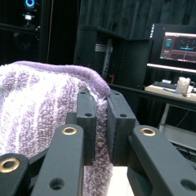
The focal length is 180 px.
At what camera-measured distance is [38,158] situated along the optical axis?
0.205 feet

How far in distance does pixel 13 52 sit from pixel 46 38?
29.2cm

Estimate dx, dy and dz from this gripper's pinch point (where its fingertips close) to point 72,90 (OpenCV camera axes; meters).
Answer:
(-0.017, -0.012, 0.007)

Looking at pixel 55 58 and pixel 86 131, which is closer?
pixel 86 131

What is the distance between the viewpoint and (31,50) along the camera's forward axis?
1441mm

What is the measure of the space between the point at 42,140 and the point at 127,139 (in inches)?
2.57

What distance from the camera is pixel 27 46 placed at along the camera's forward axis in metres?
1.389

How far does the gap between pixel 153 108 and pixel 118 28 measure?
39.07 inches

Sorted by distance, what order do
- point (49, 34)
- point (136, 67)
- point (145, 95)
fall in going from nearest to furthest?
point (145, 95), point (49, 34), point (136, 67)

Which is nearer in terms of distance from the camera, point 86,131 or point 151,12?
point 86,131

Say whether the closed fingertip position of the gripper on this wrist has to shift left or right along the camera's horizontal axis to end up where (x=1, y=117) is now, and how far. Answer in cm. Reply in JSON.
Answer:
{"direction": "left", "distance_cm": 7.6}

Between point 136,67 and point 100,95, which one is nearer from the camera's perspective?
point 100,95

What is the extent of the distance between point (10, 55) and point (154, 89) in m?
1.094

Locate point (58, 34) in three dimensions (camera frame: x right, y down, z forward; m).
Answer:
(-0.336, -0.534, 1.472)

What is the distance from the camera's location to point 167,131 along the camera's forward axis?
163.8 centimetres

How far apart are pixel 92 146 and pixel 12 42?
1.428m

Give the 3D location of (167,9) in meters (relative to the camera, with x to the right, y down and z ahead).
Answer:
(0.696, -0.901, 1.854)

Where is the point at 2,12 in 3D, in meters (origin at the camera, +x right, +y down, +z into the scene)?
(-0.643, -0.578, 1.143)

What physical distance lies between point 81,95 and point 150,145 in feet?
0.158

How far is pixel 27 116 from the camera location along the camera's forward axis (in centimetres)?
12.6

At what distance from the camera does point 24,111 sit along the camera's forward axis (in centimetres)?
12.8

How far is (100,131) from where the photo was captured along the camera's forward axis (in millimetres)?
98

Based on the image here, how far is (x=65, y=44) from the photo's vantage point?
150.5cm

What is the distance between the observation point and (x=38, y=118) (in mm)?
124

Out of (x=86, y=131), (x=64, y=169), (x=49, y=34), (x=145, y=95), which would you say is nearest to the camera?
(x=64, y=169)

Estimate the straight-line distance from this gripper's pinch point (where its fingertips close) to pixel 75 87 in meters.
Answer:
0.021

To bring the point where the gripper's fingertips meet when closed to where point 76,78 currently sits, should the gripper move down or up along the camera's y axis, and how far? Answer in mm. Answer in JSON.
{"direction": "up", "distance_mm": 20}
